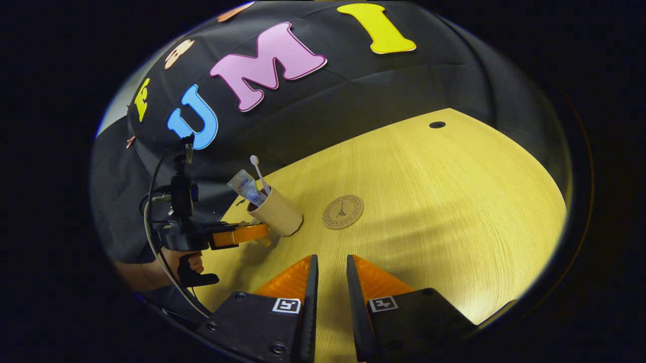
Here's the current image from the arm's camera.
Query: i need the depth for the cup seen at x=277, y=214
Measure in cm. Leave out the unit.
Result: 30.1
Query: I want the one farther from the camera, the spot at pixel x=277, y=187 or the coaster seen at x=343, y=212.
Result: spot at pixel x=277, y=187
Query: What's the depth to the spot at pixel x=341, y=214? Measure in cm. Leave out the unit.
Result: 31.2
